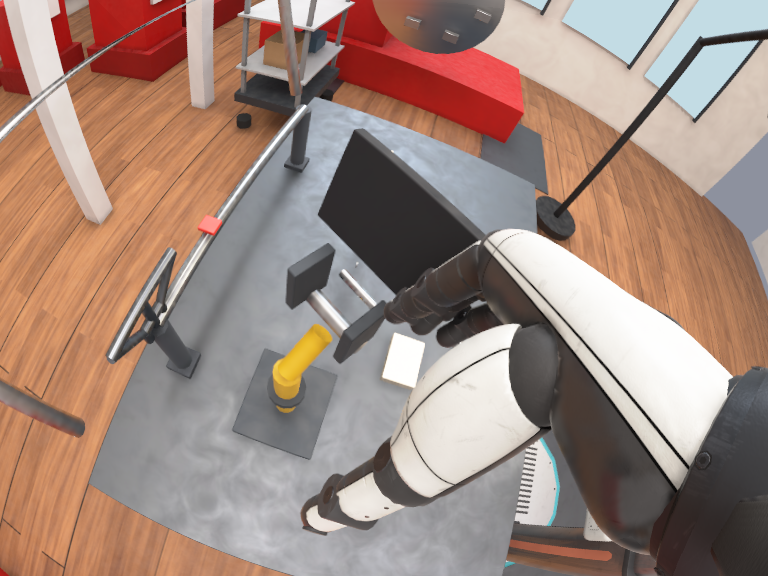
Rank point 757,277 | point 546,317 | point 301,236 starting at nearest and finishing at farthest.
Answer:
point 546,317, point 301,236, point 757,277

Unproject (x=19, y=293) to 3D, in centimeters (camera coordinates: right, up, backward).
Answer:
(-184.9, -2.8, -120.3)

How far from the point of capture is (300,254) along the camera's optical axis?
2.494 feet

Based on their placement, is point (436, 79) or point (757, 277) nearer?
point (436, 79)

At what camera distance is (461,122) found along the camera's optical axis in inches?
106.08

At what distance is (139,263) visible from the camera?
4.893ft

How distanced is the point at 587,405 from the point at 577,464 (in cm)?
1.5

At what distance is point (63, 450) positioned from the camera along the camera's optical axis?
998 millimetres

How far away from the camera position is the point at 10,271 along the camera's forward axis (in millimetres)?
1225

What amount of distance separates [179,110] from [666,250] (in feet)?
14.218

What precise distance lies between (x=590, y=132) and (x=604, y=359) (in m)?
4.582

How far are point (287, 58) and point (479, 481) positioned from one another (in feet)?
3.681

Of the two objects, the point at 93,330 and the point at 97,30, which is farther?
the point at 97,30

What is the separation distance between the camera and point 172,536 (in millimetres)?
1005

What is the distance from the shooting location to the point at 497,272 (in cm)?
13.8

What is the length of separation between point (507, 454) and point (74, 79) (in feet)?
12.386

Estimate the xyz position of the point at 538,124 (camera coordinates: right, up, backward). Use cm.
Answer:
(153.3, 162.3, -317.1)

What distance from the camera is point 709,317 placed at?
2602mm

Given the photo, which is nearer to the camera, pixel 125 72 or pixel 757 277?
pixel 125 72

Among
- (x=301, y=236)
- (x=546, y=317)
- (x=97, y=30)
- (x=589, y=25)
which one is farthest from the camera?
(x=589, y=25)

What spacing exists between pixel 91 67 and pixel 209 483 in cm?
349.1

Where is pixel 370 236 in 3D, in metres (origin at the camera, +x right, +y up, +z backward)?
(-0.012, 0.045, -0.315)

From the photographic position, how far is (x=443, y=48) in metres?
1.752
